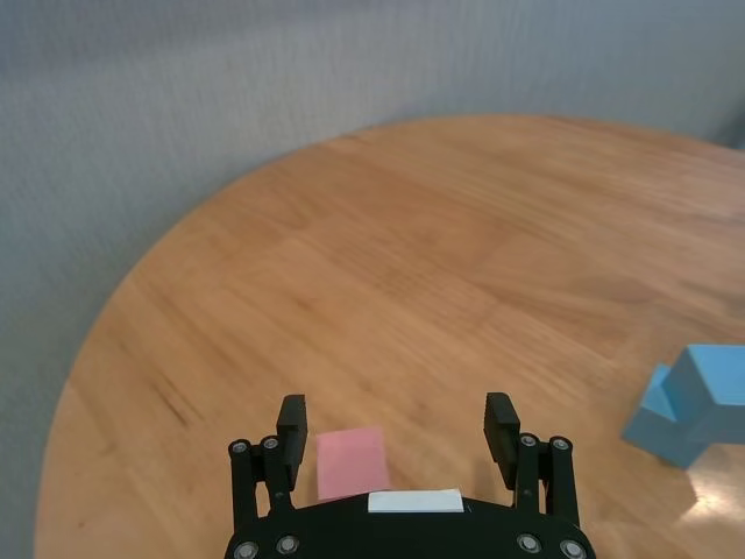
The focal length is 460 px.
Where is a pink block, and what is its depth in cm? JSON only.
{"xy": [353, 468], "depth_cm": 19.5}
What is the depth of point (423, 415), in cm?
24.6
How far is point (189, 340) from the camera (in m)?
0.295
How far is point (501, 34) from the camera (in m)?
0.529
